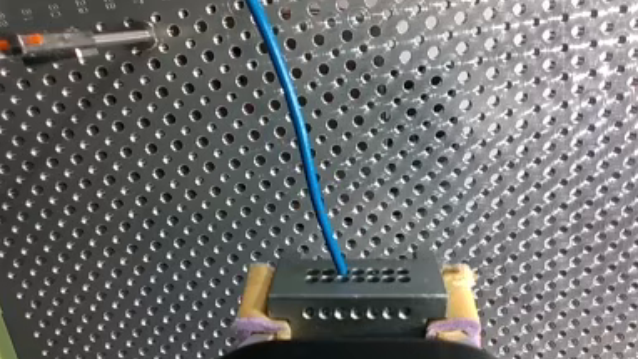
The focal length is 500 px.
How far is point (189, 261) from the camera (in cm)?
42.2
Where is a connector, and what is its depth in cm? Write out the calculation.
Location: (356, 286)
Opposite edges: (266, 303), (444, 292)
Apparent size = √((444 - 266)² + (303 - 292)²) = 178 px
True size ≈ 4.0 cm
Depth = focal length · true size / apparent size = 500 · 4.0 / 178 = 11.2 cm
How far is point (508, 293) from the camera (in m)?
0.428
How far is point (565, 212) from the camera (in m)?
0.401
